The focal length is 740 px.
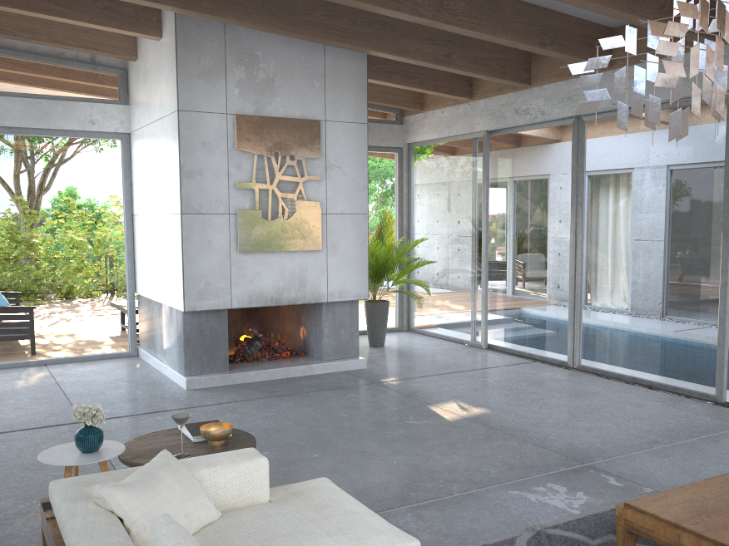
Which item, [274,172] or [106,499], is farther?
[274,172]

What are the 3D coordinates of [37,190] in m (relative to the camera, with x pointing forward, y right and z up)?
(8.45, -3.69, 0.93)

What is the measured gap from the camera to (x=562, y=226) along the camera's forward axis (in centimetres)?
817

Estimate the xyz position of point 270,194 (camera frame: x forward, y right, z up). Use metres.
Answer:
(7.48, -0.94, 0.79)

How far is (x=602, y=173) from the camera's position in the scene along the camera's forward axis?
7628 mm

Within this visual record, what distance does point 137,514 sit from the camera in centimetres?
293

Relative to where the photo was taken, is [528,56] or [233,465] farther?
[528,56]

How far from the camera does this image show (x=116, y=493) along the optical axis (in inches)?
116

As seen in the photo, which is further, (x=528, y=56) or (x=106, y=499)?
(x=528, y=56)

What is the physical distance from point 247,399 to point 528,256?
12.4 ft

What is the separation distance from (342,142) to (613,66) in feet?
9.28

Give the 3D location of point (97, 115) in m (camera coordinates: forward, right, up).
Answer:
(8.66, -3.08, 1.82)

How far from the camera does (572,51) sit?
6.99 meters

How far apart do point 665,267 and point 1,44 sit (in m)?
7.35

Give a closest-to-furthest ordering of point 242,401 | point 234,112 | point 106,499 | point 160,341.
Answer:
point 106,499 < point 242,401 < point 234,112 < point 160,341

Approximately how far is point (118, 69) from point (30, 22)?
44.9 inches

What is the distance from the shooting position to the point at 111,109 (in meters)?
8.73

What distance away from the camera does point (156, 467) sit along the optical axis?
127 inches

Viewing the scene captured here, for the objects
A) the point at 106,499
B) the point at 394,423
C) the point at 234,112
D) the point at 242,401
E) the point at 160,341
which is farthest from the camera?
the point at 160,341

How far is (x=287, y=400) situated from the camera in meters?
6.74

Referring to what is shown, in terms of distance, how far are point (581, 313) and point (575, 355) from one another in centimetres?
47

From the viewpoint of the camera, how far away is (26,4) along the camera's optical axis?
22.2 ft

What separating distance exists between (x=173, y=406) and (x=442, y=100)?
215 inches
